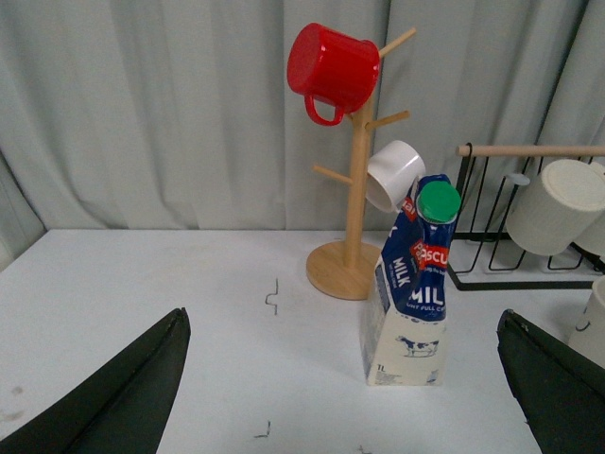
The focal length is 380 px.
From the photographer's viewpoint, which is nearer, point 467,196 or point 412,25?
point 412,25

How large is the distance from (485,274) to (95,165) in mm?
581

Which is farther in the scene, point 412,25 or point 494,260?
point 494,260

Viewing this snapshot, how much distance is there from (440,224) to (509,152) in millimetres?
266

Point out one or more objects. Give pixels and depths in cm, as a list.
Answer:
- milk (415, 285): 29.7 cm

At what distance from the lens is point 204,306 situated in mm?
477

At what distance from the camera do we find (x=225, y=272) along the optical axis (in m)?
0.536

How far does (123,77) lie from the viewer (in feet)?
1.515

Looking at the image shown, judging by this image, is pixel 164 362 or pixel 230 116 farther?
pixel 230 116

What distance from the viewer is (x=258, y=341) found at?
0.427 metres

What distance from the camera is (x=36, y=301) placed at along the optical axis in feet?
1.585

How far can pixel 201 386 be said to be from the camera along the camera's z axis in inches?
14.77

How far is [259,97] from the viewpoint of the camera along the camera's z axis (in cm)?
48.7

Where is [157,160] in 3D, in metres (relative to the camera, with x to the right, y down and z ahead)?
(-0.208, -0.104, 0.541)

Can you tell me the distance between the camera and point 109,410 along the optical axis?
0.217ft

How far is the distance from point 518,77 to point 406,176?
0.196 metres

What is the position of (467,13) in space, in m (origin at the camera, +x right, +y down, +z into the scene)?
(0.191, -0.253, 0.432)

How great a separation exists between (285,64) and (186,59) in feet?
0.391
